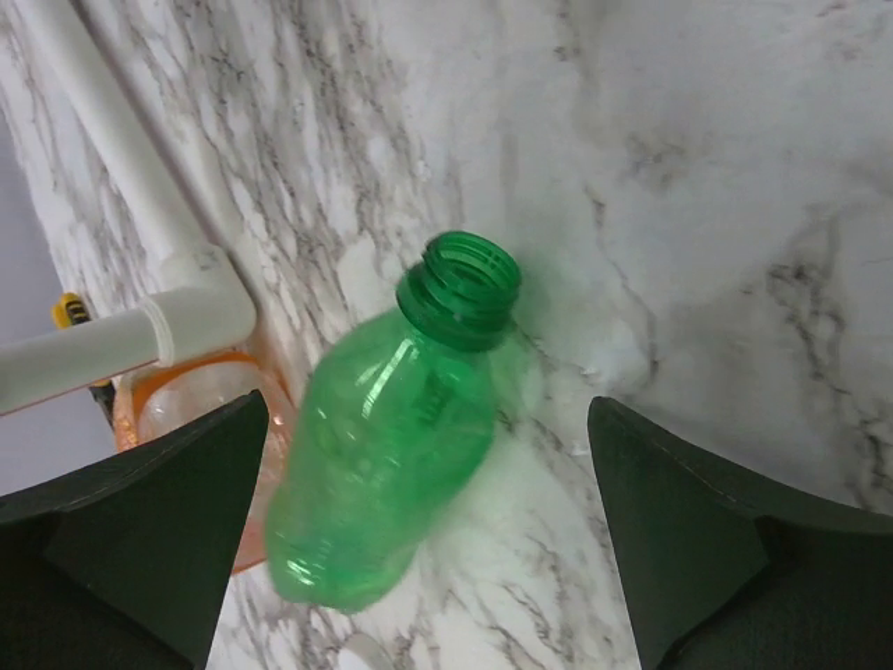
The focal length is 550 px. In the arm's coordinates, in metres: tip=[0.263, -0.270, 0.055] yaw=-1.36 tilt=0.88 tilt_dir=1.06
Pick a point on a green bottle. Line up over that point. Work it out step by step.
Green bottle: at (395, 429)
Where the gripper would land: (437, 405)
Gap right in the picture ≈ -0.008 m
Gap up in the picture ≈ -0.007 m
Picture right, in the arm's axes = (cos(yaw), sin(yaw)) = (cos(-1.36), sin(-1.36)) = (0.209, -0.978)
Picture up, in the arm's axes = (-sin(yaw), cos(yaw)) = (0.978, 0.209)
Move = gap right * picture right + gap up * picture up = -0.008 * (0.209, -0.978) + (-0.007) * (0.978, 0.209) = (-0.009, 0.006) m
New position = tip + move = (0.263, -0.270) + (-0.009, 0.006) = (0.254, -0.264) m
Distance to move = sqrt((-0.009)^2 + 0.006^2) = 0.011 m
Lined up before moving (within 0.02 m)? 0.011 < 0.02, so yes
